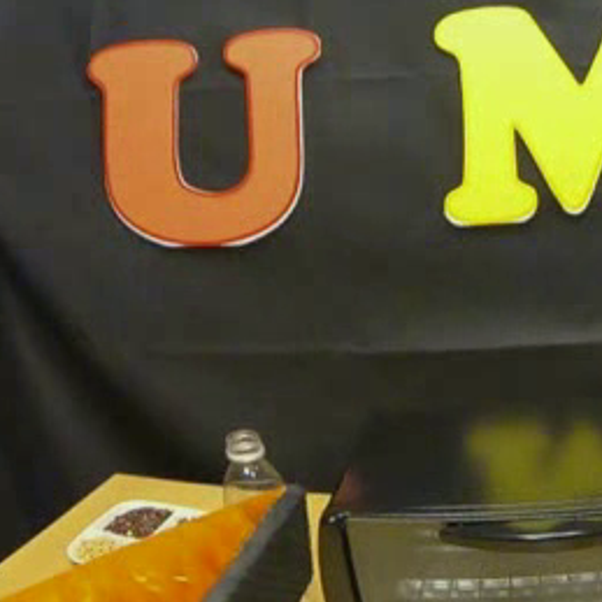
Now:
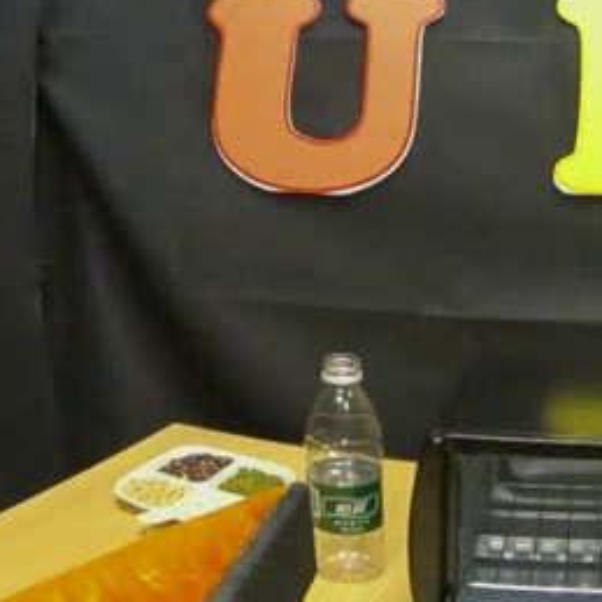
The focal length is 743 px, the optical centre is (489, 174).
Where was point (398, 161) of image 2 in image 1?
[290, 207]
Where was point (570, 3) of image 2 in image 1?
[448, 31]
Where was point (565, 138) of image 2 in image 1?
[453, 169]
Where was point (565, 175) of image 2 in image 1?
[456, 207]
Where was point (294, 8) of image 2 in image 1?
[172, 60]
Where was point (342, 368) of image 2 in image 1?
[243, 444]
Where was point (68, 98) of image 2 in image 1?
out of view
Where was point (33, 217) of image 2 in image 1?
out of view
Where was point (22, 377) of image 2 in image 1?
out of view
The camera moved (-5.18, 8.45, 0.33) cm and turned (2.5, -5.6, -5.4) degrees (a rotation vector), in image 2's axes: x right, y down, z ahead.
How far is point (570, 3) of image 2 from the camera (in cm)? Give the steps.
Same point in image 1: (448, 31)
Lens distortion: too large to triangulate
Estimated depth ≈ 92.2 cm
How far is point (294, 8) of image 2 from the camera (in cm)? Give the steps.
Same point in image 1: (172, 60)
Lens distortion: too large to triangulate
Estimated depth ≈ 94.0 cm
